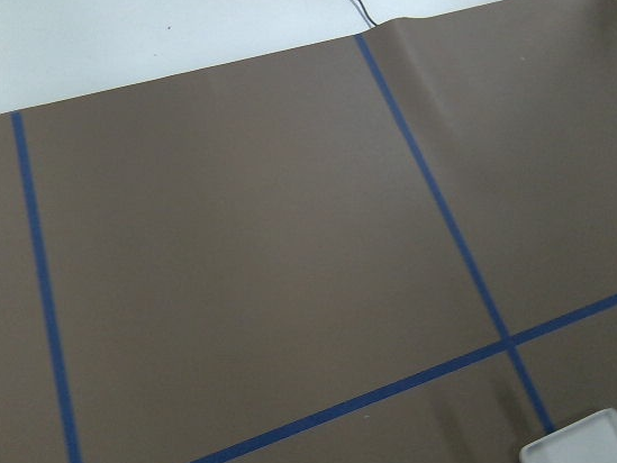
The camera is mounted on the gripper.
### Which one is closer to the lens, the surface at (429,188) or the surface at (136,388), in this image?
the surface at (136,388)

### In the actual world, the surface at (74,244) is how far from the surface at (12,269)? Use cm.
around 5.9 cm

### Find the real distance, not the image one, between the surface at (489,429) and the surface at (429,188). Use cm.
around 25.0 cm

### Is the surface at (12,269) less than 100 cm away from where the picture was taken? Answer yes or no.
yes

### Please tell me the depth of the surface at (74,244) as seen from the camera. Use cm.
around 50.2 cm

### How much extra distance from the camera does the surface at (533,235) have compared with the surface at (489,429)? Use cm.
around 8.5 cm

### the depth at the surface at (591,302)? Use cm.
around 54.6 cm

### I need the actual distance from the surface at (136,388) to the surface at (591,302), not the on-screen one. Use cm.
around 45.7 cm

